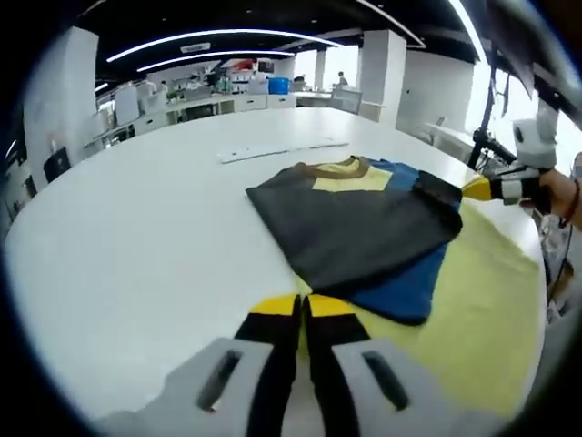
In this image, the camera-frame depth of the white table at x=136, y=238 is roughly 16 cm.
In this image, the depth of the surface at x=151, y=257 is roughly 14 cm.
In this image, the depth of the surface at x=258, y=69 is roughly 386 cm.
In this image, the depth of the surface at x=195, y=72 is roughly 406 cm.
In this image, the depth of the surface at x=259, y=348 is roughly 6 cm.
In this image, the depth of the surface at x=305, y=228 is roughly 19 cm.
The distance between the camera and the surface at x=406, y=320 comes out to 11 cm.
